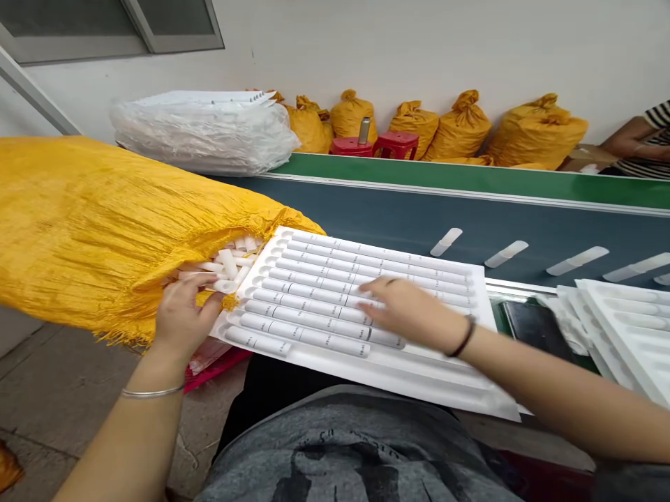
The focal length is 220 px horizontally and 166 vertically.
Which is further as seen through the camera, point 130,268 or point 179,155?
point 179,155

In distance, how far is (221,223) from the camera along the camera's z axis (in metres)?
0.47

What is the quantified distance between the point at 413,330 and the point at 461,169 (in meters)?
0.91

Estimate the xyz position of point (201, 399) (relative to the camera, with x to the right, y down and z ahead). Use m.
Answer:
(-0.524, 0.773, 0.807)

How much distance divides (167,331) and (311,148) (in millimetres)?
2026

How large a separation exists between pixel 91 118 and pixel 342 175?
2.804 feet

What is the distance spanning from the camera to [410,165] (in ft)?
2.88

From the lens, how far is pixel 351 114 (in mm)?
1857

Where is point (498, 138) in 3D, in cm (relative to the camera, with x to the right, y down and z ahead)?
(133.9, -124.2, 195.5)

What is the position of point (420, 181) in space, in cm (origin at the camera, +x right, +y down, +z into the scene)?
(32.8, -36.0, 88.7)

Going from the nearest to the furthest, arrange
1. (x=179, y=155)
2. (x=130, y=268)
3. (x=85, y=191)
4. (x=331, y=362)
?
1. (x=331, y=362)
2. (x=130, y=268)
3. (x=85, y=191)
4. (x=179, y=155)

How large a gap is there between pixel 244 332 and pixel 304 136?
1.98m

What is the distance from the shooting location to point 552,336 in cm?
43.3

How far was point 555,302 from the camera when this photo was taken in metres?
0.45

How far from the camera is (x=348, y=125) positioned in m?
1.94

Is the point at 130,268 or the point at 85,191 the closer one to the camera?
the point at 130,268

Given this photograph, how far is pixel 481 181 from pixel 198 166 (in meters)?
1.02

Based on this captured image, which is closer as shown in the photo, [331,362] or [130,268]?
[331,362]

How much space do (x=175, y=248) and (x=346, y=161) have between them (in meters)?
0.76

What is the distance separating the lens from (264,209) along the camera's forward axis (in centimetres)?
48.4

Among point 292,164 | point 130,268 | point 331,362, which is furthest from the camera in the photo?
point 292,164

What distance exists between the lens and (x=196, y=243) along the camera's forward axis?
433 millimetres

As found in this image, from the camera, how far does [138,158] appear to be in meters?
0.53
